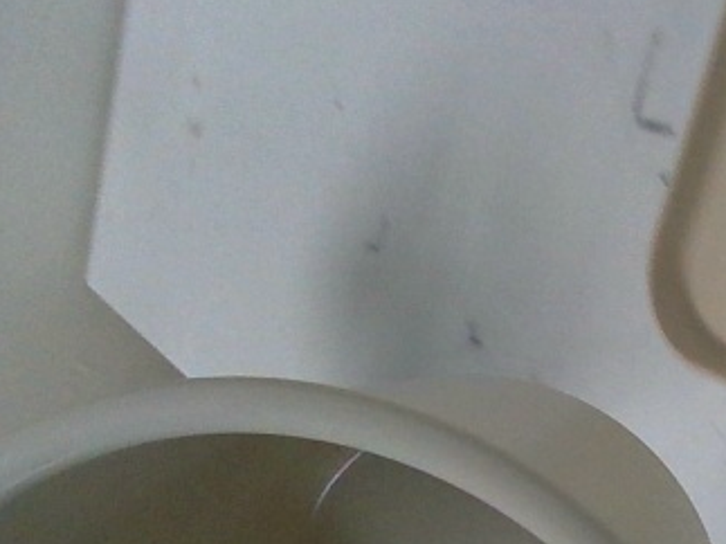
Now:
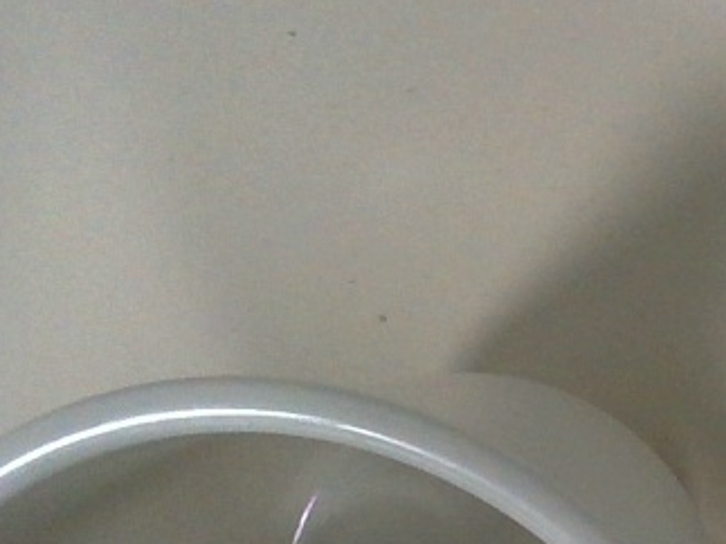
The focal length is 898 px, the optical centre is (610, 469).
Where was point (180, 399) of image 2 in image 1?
moved
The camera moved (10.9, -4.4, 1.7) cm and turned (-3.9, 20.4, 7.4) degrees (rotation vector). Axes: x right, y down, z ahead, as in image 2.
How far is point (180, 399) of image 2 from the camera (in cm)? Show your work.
Match in image 1: it moved, so can't triangulate
Estimated depth ≈ 7.2 cm
